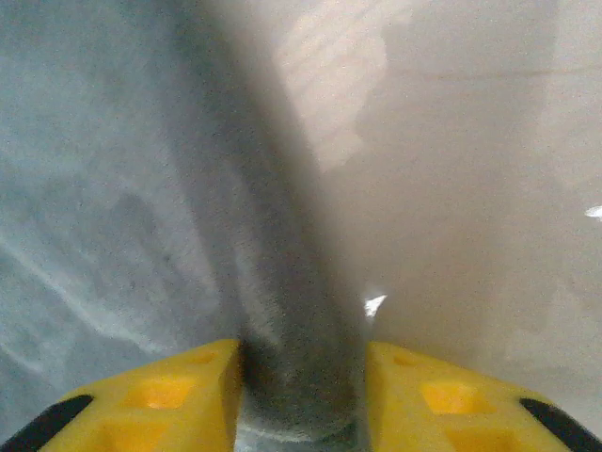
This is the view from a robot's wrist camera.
Tell me the distance from the camera to the surface at <313, 411>.
9.9 cm

Which object, the surface at <433, 45> or the grey cloth at <282, 311>, has more distance to the camera?
the grey cloth at <282, 311>

distance camera the surface at <544, 185>
6.9 cm

please estimate depth for the surface at <576, 227>
7.0 cm

How far is it from the surface at <598, 300> over to the surface at <313, 411>?
7.1 cm

What is the depth value of the surface at <298, 256>?
9.0 cm

